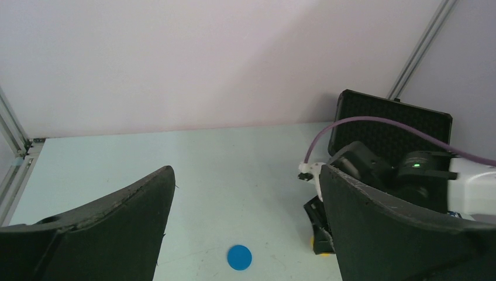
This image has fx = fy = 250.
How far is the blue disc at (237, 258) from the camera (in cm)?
49.0
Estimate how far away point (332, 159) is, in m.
0.400
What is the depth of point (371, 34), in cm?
74.6
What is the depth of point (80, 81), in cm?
60.4
